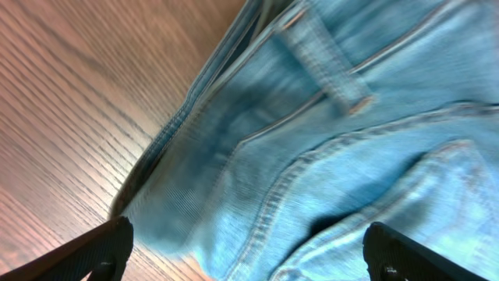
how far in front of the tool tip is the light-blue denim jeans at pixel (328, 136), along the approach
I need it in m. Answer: Close to 0.087 meters.
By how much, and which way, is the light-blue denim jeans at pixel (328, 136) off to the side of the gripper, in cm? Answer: From here, 5.4 centimeters to the right.
